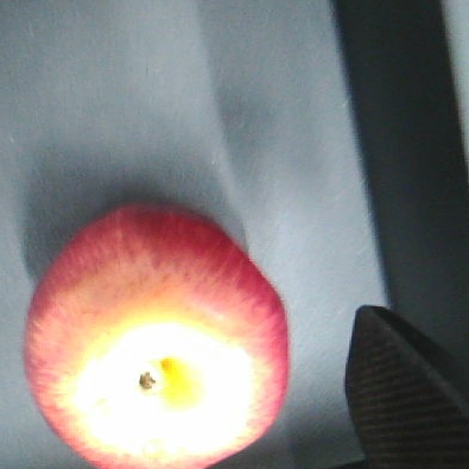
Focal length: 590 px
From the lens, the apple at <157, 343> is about 14.1 centimeters away.
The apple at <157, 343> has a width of 6.5 centimeters.
